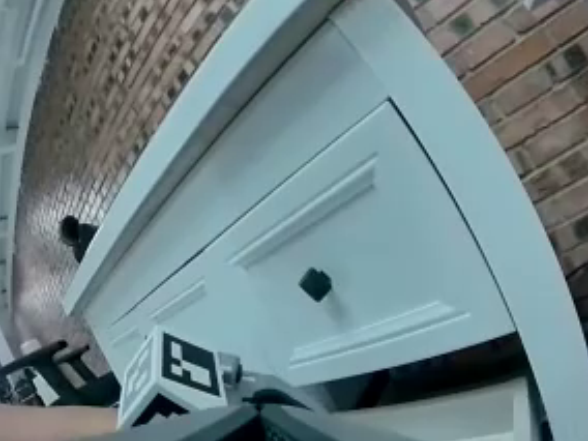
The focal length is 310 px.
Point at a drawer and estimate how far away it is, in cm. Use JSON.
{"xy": [369, 216], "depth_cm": 26.6}
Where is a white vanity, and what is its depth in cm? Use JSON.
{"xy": [324, 212], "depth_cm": 29.1}
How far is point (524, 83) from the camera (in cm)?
45.2
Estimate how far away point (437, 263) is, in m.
0.240
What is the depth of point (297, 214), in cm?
31.0
